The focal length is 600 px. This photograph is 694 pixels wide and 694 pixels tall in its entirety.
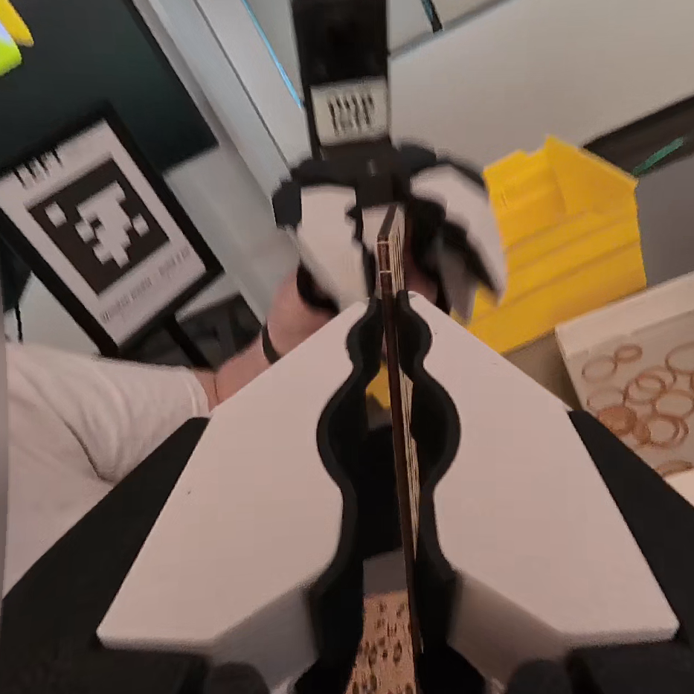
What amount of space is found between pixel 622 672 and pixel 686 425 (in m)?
0.376

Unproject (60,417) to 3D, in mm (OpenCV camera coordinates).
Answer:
(-191, 48, 423)

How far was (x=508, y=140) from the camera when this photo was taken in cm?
276.3

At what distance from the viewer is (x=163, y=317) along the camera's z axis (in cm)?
98.3

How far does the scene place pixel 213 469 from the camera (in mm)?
88

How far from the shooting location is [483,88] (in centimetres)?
266.7

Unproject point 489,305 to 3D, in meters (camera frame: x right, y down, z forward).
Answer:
(0.126, -0.036, 0.510)

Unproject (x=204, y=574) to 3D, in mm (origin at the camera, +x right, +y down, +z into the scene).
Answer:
(-16, 27, 72)

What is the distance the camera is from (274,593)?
0.069 m

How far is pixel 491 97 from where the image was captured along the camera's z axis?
2.683 metres

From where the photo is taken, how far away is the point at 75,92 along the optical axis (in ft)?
4.701

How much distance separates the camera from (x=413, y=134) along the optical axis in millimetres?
2784

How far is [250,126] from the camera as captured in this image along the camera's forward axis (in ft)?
8.879
